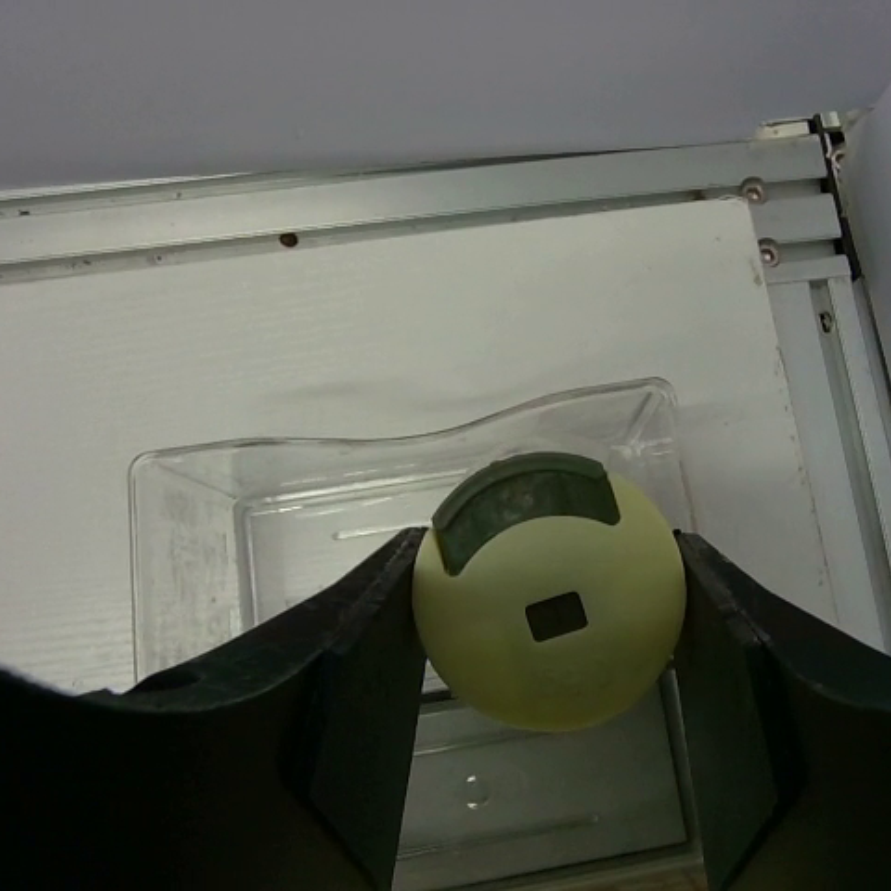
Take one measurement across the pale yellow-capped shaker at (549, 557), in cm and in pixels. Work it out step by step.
True span: about 4.6 cm
Opposite edges: (549, 453), (549, 732)
Span in pixels = 732 - 453 = 279 px
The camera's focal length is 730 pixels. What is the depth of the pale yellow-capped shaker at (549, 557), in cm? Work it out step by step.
Distance = focal length * true span / span in pixels = 730 * 4.6 / 279 = 12.0 cm
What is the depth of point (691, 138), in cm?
33.1
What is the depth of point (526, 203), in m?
0.313
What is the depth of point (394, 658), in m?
0.103
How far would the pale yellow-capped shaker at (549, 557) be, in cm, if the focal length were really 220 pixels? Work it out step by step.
Distance = focal length * true span / span in pixels = 220 * 4.6 / 279 = 3.6 cm
